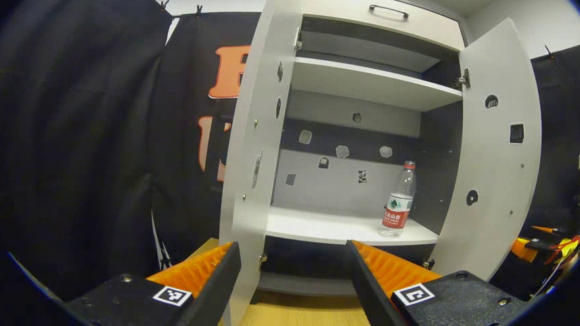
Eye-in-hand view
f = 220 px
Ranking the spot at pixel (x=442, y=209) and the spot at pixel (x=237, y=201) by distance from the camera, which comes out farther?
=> The spot at pixel (x=442, y=209).
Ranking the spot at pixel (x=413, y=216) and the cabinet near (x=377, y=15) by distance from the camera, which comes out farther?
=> The spot at pixel (x=413, y=216).
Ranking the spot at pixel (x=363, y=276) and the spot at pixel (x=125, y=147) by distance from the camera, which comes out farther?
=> The spot at pixel (x=125, y=147).
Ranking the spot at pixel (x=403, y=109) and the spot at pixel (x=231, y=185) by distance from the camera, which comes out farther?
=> The spot at pixel (x=403, y=109).
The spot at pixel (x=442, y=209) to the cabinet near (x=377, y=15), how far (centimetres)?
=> About 64.0 cm.
